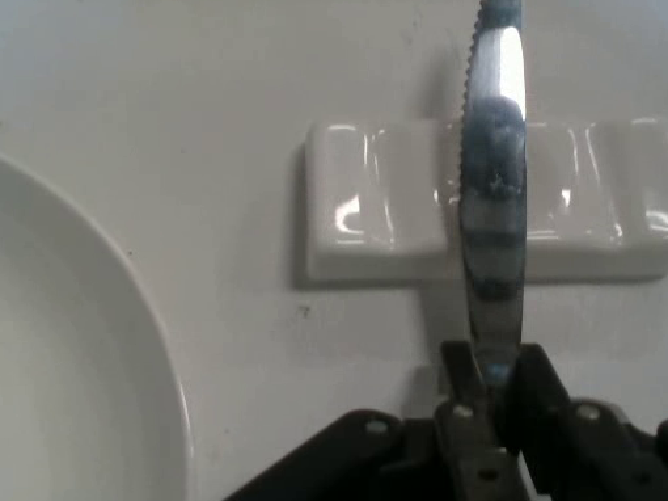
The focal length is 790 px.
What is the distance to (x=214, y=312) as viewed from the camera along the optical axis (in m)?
0.219

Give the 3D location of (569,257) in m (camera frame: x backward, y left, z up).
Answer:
(-0.213, -0.063, -0.002)

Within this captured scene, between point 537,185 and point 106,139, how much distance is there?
0.124m

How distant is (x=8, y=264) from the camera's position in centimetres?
21.4

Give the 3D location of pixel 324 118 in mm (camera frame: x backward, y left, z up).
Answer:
(-239, 3, 40)

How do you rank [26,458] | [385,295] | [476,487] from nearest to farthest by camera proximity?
1. [476,487]
2. [26,458]
3. [385,295]

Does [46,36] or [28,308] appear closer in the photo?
[28,308]

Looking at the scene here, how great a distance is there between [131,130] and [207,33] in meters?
0.039

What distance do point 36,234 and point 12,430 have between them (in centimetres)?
5.0

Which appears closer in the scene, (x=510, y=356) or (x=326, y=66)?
(x=510, y=356)

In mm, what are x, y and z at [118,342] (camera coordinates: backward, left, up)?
(-201, 54, -23)

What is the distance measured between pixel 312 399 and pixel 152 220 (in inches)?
2.68

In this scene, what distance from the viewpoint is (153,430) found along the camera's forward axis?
19.2 cm

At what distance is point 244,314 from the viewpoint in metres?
0.219

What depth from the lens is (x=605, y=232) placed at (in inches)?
8.22

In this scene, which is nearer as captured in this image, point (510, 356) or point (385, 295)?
point (510, 356)

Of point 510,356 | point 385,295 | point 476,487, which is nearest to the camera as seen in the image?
point 476,487

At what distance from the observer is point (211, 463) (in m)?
0.207

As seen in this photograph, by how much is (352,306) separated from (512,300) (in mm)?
53

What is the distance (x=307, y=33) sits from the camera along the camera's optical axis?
248 millimetres

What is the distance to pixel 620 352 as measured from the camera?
0.724ft

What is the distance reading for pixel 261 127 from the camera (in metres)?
0.237

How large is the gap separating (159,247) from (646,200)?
0.134 meters
